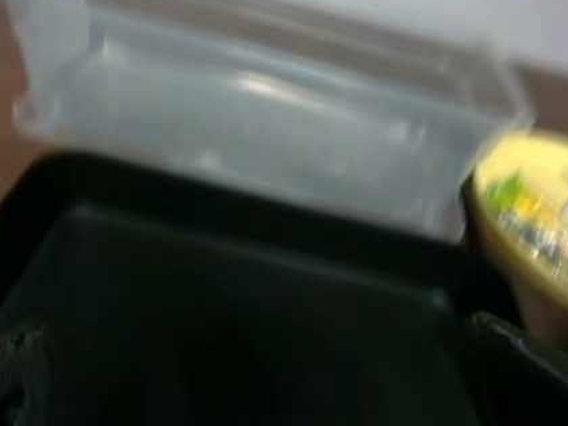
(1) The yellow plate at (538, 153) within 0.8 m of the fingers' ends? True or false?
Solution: true
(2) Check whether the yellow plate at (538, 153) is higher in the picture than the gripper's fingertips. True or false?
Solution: true
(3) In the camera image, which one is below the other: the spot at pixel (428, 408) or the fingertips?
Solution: the spot at pixel (428, 408)
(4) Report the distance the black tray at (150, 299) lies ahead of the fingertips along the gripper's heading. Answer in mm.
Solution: ~113 mm
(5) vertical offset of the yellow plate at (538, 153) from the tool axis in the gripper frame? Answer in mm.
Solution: down 72 mm
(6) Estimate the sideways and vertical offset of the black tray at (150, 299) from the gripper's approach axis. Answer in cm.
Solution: left 5.4 cm; down 8.7 cm
